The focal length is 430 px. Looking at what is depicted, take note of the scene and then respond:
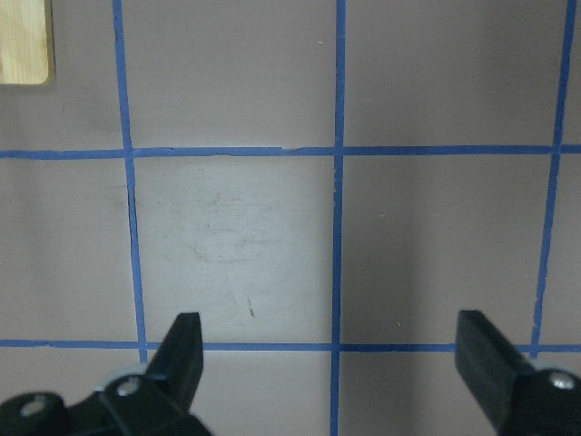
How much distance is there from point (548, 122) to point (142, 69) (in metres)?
0.445

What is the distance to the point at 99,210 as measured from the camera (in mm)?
492

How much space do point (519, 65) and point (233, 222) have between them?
0.353 meters

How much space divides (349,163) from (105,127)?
27.6cm

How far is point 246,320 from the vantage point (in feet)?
1.682

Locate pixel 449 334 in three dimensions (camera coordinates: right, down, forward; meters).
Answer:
(0.182, 0.142, 0.509)

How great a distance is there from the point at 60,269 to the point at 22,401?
0.471 metres

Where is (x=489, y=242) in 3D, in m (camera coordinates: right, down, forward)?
(0.220, 0.029, 0.486)

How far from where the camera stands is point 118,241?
49.8 cm

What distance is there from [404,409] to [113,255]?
402mm

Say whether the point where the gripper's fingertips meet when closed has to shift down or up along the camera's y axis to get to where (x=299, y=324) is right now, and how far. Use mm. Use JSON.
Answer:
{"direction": "down", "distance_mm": 92}

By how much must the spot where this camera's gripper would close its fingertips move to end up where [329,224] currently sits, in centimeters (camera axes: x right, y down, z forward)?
(2.4, -2.9, 32.8)

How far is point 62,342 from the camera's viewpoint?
525mm

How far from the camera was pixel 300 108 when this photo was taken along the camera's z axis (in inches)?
18.25

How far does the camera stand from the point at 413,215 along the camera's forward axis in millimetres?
482

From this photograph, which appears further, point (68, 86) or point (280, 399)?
point (280, 399)

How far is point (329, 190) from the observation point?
48.0 cm

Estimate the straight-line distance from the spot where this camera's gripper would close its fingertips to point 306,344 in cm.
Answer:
37.6

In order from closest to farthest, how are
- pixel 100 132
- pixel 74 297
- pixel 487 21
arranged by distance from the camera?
1. pixel 487 21
2. pixel 100 132
3. pixel 74 297

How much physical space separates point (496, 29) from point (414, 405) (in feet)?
1.455

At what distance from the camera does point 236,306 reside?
51.0 centimetres

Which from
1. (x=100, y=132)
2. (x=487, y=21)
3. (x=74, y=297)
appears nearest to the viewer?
(x=487, y=21)

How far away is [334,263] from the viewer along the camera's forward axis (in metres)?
0.496

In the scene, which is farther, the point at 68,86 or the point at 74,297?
the point at 74,297

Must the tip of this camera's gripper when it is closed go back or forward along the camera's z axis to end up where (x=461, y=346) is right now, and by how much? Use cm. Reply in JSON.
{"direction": "back", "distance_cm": 2.0}

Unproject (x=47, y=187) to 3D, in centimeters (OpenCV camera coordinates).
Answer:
(-28.8, -3.3, 48.8)

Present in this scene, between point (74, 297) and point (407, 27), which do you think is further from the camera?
point (74, 297)
